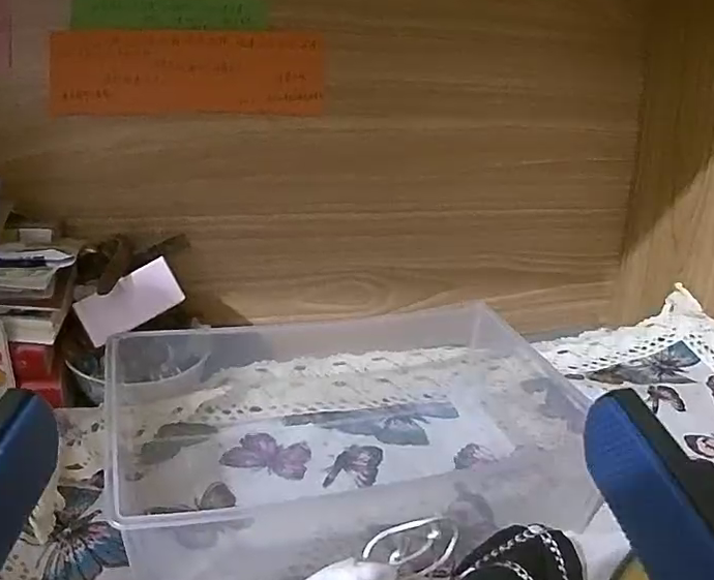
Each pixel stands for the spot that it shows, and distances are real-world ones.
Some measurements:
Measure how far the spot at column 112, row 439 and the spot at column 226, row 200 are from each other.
roughly 24 centimetres
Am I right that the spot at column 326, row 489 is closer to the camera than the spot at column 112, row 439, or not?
no
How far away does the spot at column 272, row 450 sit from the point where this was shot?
roughly 41 centimetres
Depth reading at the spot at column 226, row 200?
roughly 48 centimetres
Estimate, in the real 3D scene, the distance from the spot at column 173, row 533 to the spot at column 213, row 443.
roughly 15 centimetres
